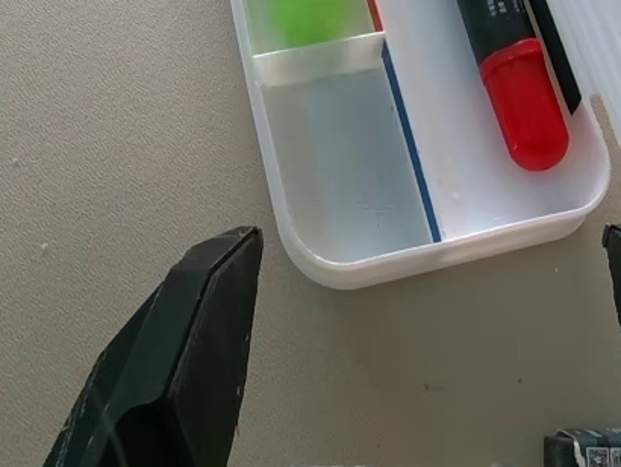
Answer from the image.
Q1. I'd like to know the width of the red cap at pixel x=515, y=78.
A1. 0.7 in, roughly.

